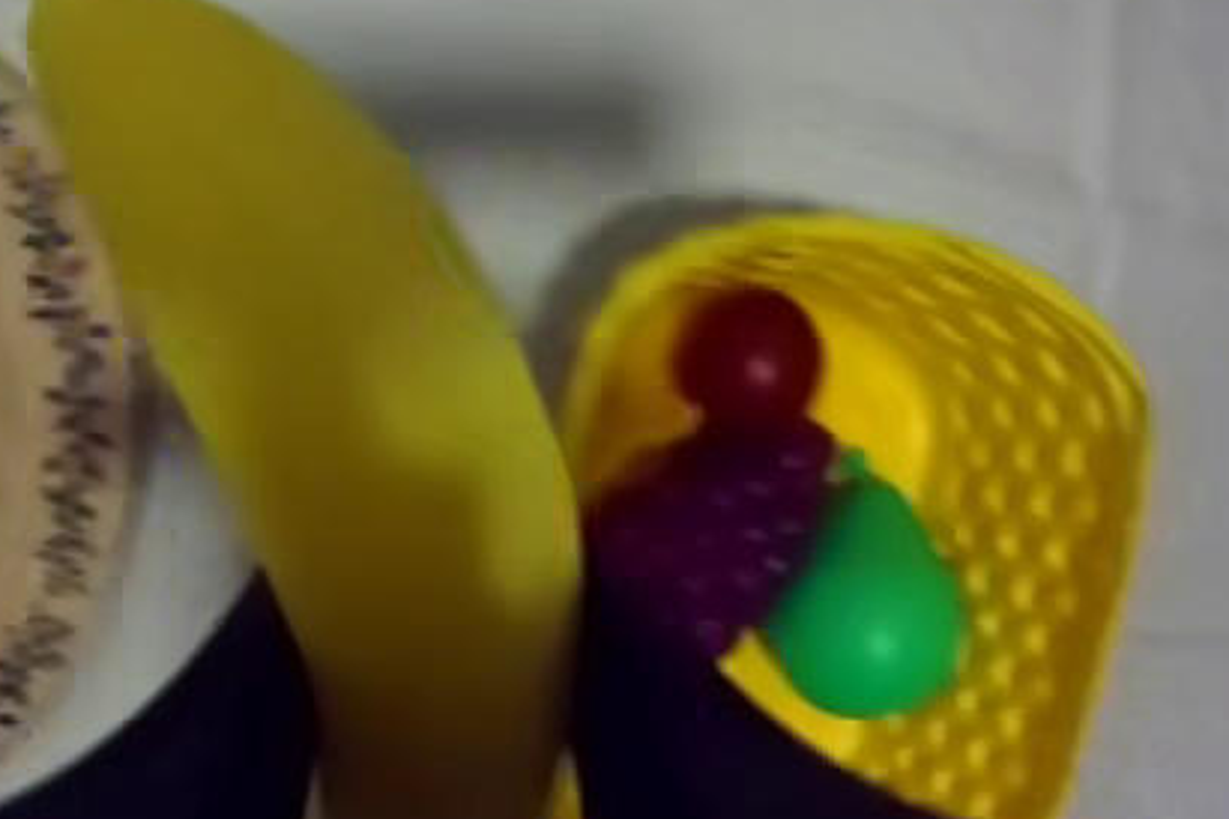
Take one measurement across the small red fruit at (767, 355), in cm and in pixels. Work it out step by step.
True size: about 4.6 cm
Opposite edges: (674, 355), (820, 355)
Apparent size = 820 - 674 = 146 px
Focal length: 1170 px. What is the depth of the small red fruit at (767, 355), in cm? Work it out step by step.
Distance from the camera = focal length * true size / apparent size = 1170 * 4.6 / 146 = 36.9 cm
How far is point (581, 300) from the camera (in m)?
0.391
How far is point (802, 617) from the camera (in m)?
0.358
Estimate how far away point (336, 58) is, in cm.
38.6
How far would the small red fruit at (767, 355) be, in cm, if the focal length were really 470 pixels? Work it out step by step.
Distance from the camera = focal length * true size / apparent size = 470 * 4.6 / 146 = 14.8 cm
